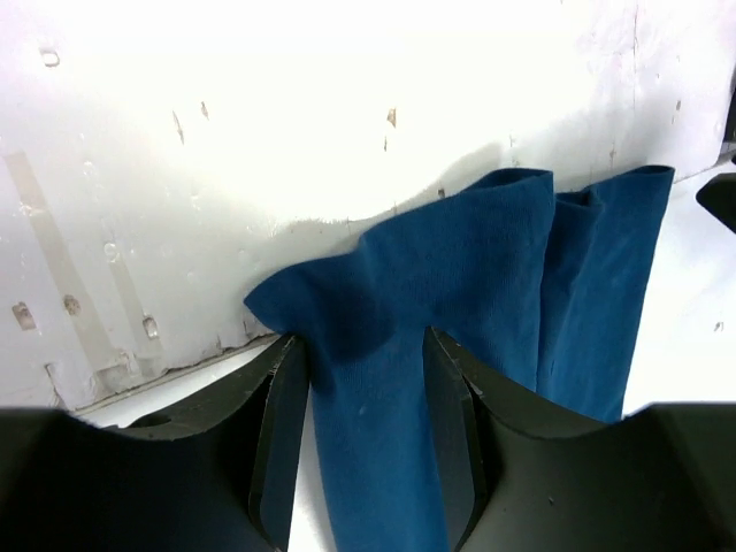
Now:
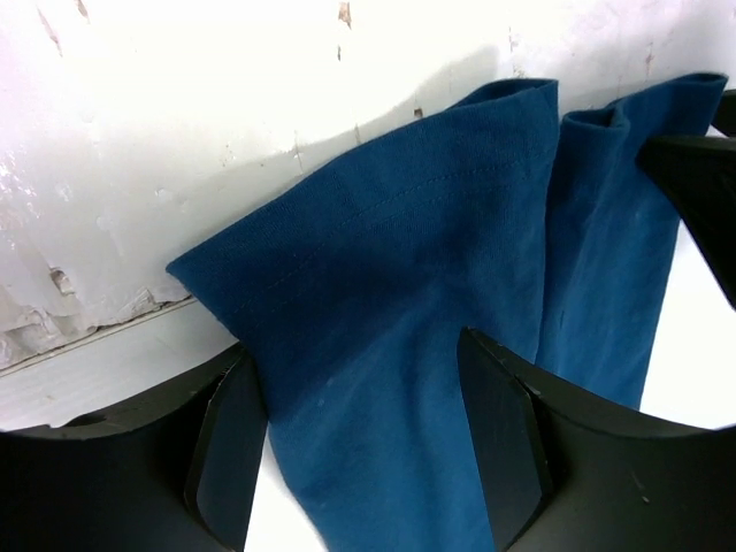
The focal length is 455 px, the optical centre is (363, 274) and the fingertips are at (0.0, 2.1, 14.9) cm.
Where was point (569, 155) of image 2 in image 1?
[559, 229]
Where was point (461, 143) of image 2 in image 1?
[478, 217]
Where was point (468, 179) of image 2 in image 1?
[483, 246]
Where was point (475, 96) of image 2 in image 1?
[487, 180]
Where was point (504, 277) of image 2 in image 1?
[510, 328]
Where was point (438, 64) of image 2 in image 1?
[458, 156]
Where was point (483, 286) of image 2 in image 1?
[493, 336]
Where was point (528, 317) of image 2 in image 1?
[528, 364]
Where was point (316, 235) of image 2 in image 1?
[360, 284]
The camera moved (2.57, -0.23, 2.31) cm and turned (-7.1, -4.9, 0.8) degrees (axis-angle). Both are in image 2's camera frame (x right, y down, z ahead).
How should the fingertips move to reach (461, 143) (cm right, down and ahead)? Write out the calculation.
In image 1: (478, 217)
Lens distortion: small
Corrected for the turn = (478, 217) rotated by (7.1, 4.9, -0.8) degrees = (523, 154)
Shift in x = 523 - 461 = 62 px
Pixels from centre = 523 - 363 = 160 px
Depth = (focal length · move right - pixels from centre · move ahead) / shift = (455 · 2.57 - 160 · 2.31) / 62 = (1169.35 - 369.6) / 62 = 799.75 / 62 = 12.9 cm
Right of the camera = (x - centre x) · depth / focal length = (461 - 363) · 12.9 / 455 = 2.8 cm
Down from the camera = (y - centre y) · depth / focal length = (143 - 274) · 12.9 / 455 = -3.7 cm
From the fingertips = (right, down, depth) - fingertips = (2.8, -3.7, 12.9) - (0.0, 2.1, 14.9) = (2.8, -5.8, -2.0) cm
Would closing now pinch that exact spot? no
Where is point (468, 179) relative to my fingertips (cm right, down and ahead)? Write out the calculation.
In image 1: (483, 246)
Lens distortion: small
Corrected for the turn = (483, 246) rotated by (7.1, 4.9, -0.8) degrees = (527, 185)
Shift in x = 527 - 468 = 59 px
Pixels from centre = 527 - 363 = 164 px
Depth = (focal length · move right - pixels from centre · move ahead) / shift = (455 · 2.57 - 164 · 2.31) / 59 = (1169.35 - 378.84) / 59 = 790.51 / 59 = 13.4 cm
Right of the camera = (x - centre x) · depth / focal length = (468 - 363) · 13.4 / 455 = 3.1 cm
Down from the camera = (y - centre y) · depth / focal length = (179 - 274) · 13.4 / 455 = -2.8 cm
From the fingertips = (right, down, depth) - fingertips = (3.1, -2.8, 13.4) - (0.0, 2.1, 14.9) = (3.1, -4.9, -1.5) cm
Would closing now pinch that exact spot? no
